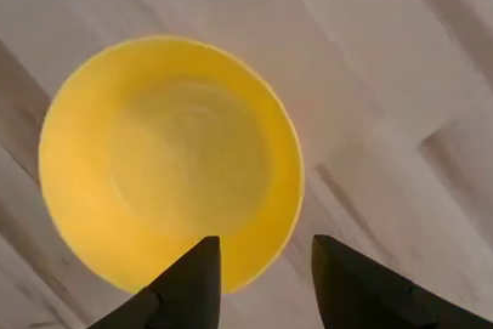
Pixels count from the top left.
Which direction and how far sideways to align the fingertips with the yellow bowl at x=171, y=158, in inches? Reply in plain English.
I need to move sideways to line up with the yellow bowl at x=171, y=158, and the move is 1.9 inches left.
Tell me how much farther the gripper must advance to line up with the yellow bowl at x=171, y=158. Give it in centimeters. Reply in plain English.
The approach-axis offset between the TCP and the yellow bowl at x=171, y=158 is 11.4 centimeters.
